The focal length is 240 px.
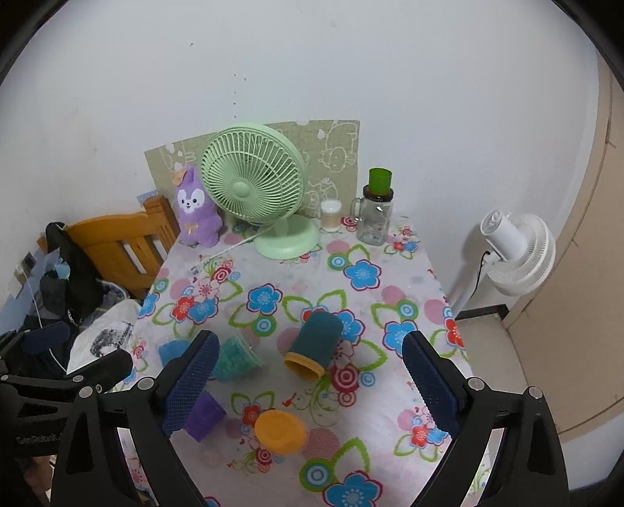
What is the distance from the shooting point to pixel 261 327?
44.8cm

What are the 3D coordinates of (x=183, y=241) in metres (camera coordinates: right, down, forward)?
(-0.389, -0.079, 0.661)

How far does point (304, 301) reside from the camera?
48.8cm

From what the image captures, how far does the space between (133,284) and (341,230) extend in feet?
2.96

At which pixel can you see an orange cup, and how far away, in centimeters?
(280, 429), 24.8 centimeters

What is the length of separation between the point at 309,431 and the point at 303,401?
0.05 metres

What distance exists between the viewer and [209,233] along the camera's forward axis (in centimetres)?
61.0

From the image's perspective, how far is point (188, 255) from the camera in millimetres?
616

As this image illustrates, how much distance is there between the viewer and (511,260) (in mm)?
562

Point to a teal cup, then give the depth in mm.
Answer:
[234,357], 342 mm

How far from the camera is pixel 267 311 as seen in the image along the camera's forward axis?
475 mm

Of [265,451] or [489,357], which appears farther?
[489,357]

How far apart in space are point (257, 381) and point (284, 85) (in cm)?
62.3

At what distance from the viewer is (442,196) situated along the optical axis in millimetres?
648

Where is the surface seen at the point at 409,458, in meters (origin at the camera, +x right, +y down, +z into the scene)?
(0.152, 0.292, 0.256)

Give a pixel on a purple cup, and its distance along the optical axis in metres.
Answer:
[204,415], 0.279 metres

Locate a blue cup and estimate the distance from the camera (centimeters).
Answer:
(172, 350), 34.4 centimeters

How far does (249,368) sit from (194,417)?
0.403ft

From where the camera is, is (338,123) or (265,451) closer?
(265,451)

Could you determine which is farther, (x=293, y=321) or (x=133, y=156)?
(x=133, y=156)

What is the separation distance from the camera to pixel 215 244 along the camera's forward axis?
25.17 inches
